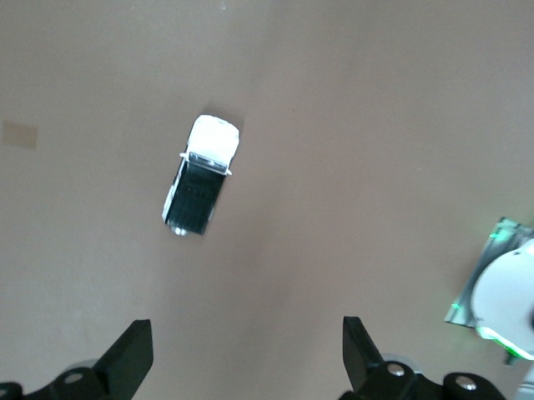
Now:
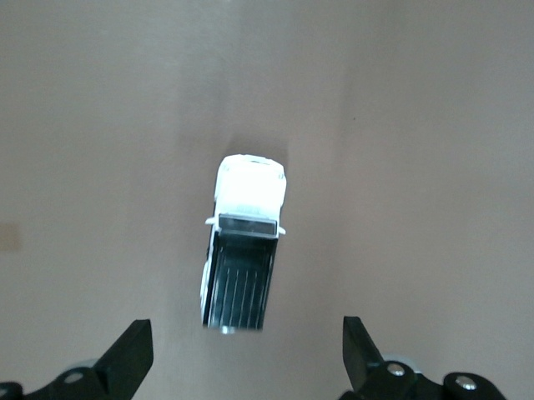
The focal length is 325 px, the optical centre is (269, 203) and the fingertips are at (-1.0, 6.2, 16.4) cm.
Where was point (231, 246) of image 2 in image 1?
[194, 173]
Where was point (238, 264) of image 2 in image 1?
[196, 186]
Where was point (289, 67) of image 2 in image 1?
[256, 64]
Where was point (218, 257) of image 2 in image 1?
[183, 179]
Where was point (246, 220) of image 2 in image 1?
[207, 160]
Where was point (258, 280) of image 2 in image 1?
[207, 200]
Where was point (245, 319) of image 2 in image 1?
[194, 225]
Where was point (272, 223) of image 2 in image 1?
[224, 166]
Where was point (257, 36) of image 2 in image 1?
[239, 38]
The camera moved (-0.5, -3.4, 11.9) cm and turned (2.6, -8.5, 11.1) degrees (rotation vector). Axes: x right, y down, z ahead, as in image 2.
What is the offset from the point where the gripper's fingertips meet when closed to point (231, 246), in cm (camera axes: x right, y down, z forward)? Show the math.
In image 1: (194, 173)
Lens distortion: small
Without the rotation = (194, 173) rotated by (-2.6, 8.5, -11.1) degrees = (240, 198)
Parallax in y = 198 - 246 = -48 px
Pixels from centre = 198 - 203 = -5 px
Depth = (focal length * move down - pixels from centre * move ahead) / parallax = (325 * (-3.4) - (-5) * 11.9) / (-48) = (-1105 - (-59.5)) / (-48) = -1045.5 / (-48) = 21.8 cm
Right of the camera = (x - centre x) * depth / focal length = (231 - 269) * 21.8 / 325 = -2.5 cm
Down from the camera = (y - centre y) * depth / focal length = (246 - 203) * 21.8 / 325 = 2.9 cm
Offset = (right, down, depth) - fingertips = (-2.5, 2.9, 21.8) - (-1.0, 6.2, 16.4) = (-1.5, -3.3, 5.4) cm
Would the fingertips close on that exact spot? no
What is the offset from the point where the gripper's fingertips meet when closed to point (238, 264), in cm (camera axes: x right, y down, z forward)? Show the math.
In image 1: (196, 186)
Lens distortion: small
Without the rotation = (196, 186) rotated by (-2.6, 8.5, -11.1) degrees = (245, 210)
Parallax in y = 210 - 264 = -54 px
Pixels from centre = 210 - 203 = 7 px
Depth = (focal length * move down - pixels from centre * move ahead) / parallax = (325 * (-3.4) - 7 * 11.9) / (-54) = (-1105 - 83.3) / (-54) = -1188.3 / (-54) = 22.0 cm
Right of the camera = (x - centre x) * depth / focal length = (238 - 269) * 22.0 / 325 = -2.1 cm
Down from the camera = (y - centre y) * depth / focal length = (264 - 203) * 22.0 / 325 = 4.1 cm
Offset = (right, down, depth) - fingertips = (-2.1, 4.1, 22.0) - (-1.0, 6.2, 16.4) = (-1.1, -2.1, 5.6) cm
Would the fingertips close on that exact spot? no
